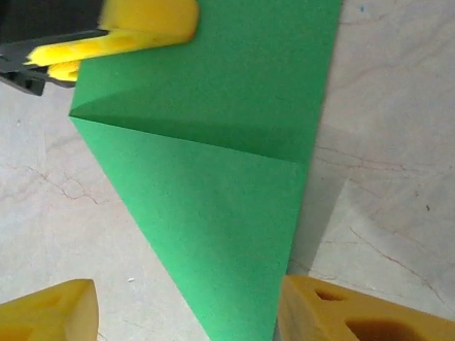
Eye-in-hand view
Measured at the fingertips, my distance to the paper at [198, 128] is 3.0in.
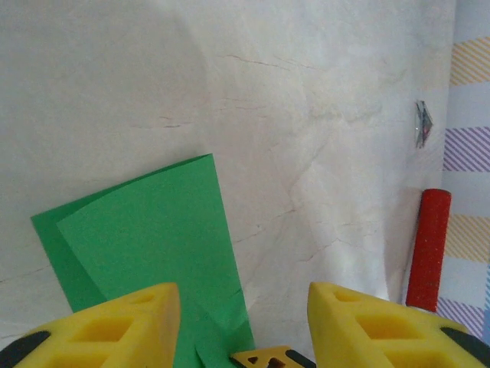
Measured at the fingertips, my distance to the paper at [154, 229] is 3.2in.
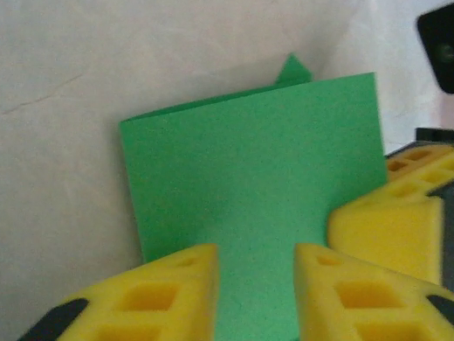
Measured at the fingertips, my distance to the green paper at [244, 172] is 1.0in.
